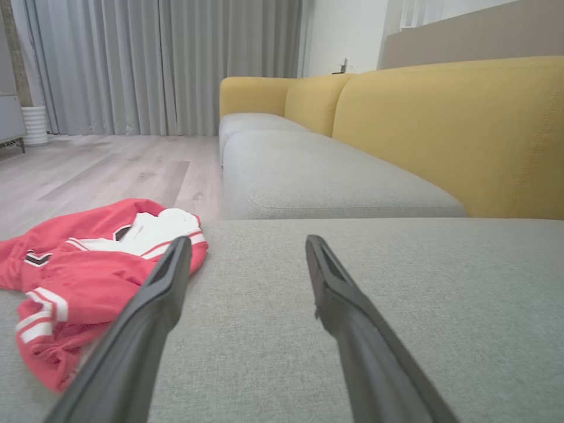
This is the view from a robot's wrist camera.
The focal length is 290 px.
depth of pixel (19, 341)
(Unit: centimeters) 17.7 cm
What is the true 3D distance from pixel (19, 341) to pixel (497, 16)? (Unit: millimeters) 1532 mm
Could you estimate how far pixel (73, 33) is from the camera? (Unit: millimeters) 2904 mm
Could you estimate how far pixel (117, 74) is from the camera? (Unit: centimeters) 315.4 cm
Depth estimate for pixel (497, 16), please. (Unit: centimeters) 108.7 cm
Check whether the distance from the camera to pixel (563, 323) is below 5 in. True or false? false
